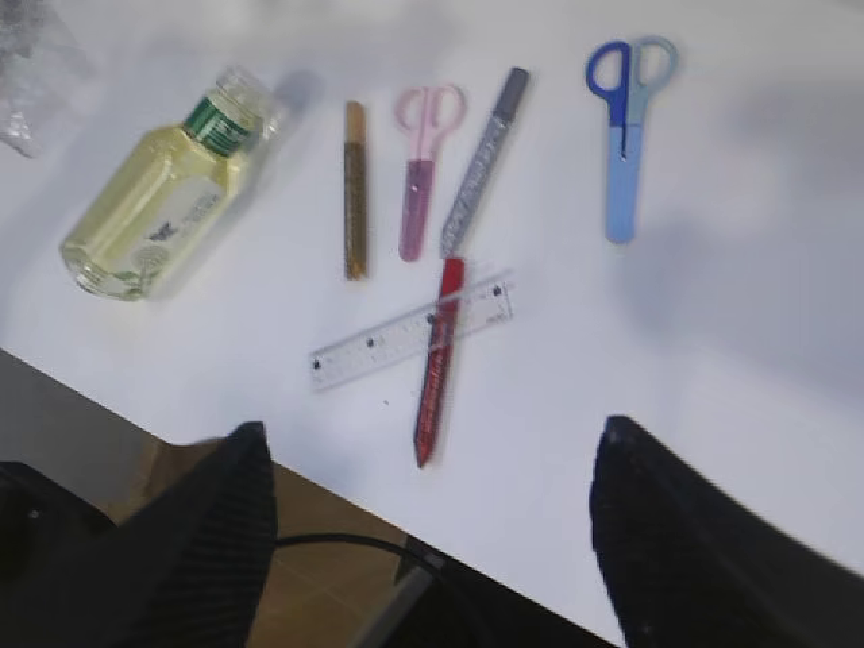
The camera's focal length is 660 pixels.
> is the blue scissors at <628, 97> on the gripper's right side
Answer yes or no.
Yes
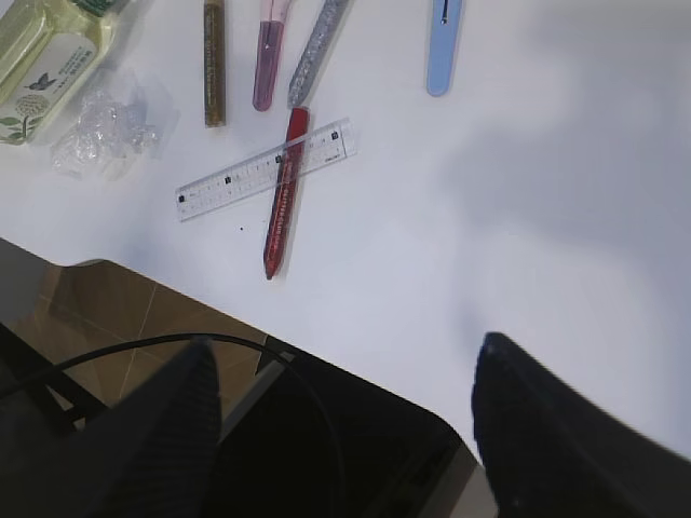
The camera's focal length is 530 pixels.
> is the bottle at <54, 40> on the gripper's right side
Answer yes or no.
No
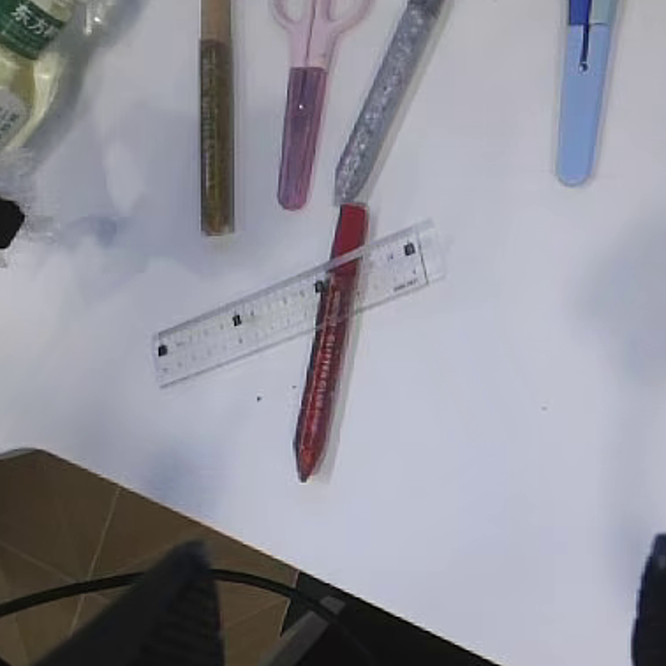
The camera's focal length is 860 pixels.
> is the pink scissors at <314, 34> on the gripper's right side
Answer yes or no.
No
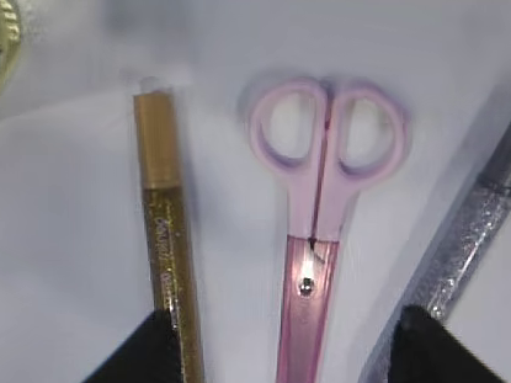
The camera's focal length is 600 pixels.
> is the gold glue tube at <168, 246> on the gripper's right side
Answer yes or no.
No
